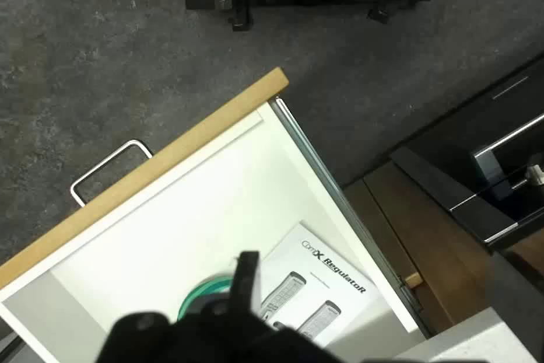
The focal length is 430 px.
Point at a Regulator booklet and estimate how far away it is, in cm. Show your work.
Pixel: (319, 292)
Endpoints: (265, 258), (347, 325)
Size in the image = sqrt((347 - 265)**2 + (325 - 258)**2) = 106 px
Real size ~ 14.8 cm
Distance from the camera = focal length * real size / size in the image = 430 * 14.8 / 106 = 60.0 cm
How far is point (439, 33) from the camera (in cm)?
117.1
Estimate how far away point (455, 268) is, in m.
0.562
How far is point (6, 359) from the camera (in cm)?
97.6
